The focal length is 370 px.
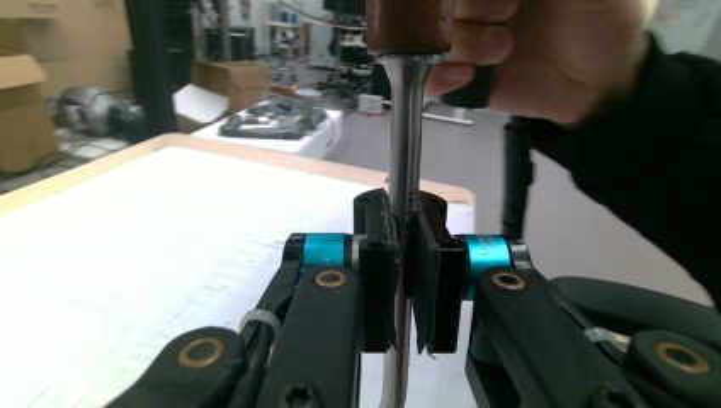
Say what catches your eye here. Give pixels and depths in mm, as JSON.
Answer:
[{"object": "brown wooden handle", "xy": [408, 26], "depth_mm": 80}, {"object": "dark sleeve", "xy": [647, 162], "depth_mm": 194}]

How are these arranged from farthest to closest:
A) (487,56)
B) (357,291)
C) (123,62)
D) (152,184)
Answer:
(123,62) → (152,184) → (487,56) → (357,291)

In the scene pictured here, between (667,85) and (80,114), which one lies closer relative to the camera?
(667,85)

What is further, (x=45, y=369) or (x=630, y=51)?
(x=45, y=369)

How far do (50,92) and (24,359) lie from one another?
2.728 metres

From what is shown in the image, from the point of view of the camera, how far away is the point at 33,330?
0.906ft

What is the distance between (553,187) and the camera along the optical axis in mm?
2232

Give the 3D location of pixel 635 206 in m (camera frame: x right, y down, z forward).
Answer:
(0.159, 0.002, 0.212)

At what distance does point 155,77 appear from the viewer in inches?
49.24

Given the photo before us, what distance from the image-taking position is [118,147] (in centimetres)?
204.9

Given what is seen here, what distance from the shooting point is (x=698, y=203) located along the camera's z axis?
0.631 ft

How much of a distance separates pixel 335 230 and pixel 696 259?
318 mm

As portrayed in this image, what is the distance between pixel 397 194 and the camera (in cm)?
9.5

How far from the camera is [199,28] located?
323.0 cm

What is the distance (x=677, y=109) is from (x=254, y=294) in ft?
1.052

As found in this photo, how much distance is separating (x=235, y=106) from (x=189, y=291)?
236.8 centimetres

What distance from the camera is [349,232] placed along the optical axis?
1.435ft

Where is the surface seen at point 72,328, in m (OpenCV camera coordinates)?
(-0.221, 0.096, 0.280)
